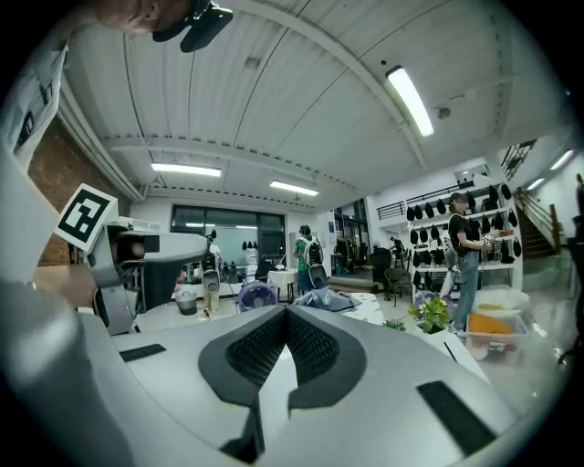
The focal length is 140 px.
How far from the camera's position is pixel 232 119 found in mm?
1506

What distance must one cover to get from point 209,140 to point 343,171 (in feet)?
9.204

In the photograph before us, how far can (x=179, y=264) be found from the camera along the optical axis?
0.141 metres

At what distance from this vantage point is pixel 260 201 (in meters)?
4.337

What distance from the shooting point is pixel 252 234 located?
4.452 metres

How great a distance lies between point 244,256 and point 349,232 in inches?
178.19

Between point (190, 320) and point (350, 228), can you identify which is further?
point (350, 228)

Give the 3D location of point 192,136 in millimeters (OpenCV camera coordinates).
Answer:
(-1501, -1609, 1642)

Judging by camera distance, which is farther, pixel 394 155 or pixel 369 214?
pixel 369 214

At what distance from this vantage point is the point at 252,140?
197.7 centimetres

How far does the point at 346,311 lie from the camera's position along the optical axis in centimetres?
86.6

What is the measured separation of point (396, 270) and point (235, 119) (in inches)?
151.18

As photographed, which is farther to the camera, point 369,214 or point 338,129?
point 369,214

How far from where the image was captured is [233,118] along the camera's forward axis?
1.492 m

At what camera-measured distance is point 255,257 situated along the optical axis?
3.855m

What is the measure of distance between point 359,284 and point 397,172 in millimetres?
3034

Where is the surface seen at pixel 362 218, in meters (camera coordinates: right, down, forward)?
(3.616, -0.942, 6.194)

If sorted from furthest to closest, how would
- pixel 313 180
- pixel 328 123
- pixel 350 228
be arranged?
pixel 350 228, pixel 313 180, pixel 328 123

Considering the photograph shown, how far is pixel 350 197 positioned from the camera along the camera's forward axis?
13.147ft

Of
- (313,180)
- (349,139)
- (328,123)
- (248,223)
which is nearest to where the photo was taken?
(328,123)

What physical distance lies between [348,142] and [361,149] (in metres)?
0.351

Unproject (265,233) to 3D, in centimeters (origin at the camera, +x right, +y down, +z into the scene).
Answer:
(-77.5, -13.3, 463.9)

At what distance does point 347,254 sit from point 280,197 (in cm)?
331.3
